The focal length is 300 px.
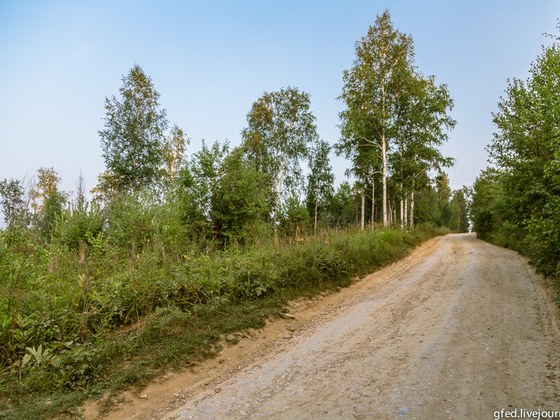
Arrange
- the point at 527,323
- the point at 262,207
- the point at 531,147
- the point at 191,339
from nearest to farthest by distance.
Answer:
the point at 191,339 → the point at 527,323 → the point at 531,147 → the point at 262,207

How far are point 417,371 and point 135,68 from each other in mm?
24515

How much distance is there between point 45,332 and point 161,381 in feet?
5.32

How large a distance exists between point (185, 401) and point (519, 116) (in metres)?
11.6

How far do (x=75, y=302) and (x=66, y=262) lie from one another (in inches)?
87.5

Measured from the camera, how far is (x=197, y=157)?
12504 millimetres

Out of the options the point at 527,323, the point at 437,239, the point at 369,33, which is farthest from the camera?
the point at 437,239

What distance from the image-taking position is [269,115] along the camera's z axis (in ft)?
83.7

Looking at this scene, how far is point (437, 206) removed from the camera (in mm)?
54483

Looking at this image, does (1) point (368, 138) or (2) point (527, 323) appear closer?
(2) point (527, 323)

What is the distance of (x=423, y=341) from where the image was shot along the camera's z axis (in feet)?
15.5

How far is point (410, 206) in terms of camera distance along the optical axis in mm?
24182

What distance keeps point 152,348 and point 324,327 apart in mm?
3039

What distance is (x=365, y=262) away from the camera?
398 inches

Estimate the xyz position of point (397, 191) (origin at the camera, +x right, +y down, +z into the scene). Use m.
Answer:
(7.72, -1.22, 19.48)

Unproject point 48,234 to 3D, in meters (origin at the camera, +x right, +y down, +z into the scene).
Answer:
(-8.30, 0.86, 10.92)

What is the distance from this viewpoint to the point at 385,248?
39.4ft

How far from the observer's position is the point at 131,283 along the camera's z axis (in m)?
5.10

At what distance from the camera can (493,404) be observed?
123 inches

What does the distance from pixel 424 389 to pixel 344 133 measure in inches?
680

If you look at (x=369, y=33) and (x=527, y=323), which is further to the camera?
(x=369, y=33)

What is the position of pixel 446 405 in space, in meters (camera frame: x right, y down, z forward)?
(1.74, 2.05, 3.11)

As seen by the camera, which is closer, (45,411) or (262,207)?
(45,411)
